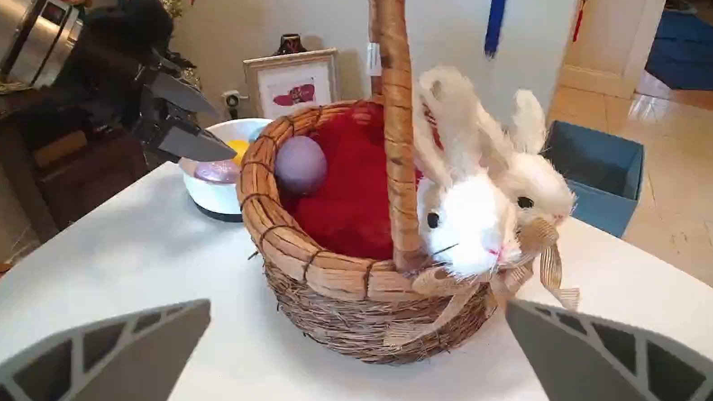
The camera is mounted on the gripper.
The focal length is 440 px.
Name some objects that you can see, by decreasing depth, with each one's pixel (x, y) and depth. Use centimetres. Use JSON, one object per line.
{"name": "blue-gray bin", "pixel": [604, 171], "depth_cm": 155.4}
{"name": "framed red picture", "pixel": [278, 86], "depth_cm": 145.8}
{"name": "purple egg", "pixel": [223, 172], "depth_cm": 44.2}
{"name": "white bowl", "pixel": [220, 201], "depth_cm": 44.1}
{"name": "purple egg", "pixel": [300, 168], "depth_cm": 34.0}
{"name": "white plush bunny", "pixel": [515, 162], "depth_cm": 25.6}
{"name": "white plush bunny", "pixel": [467, 224], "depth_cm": 22.3}

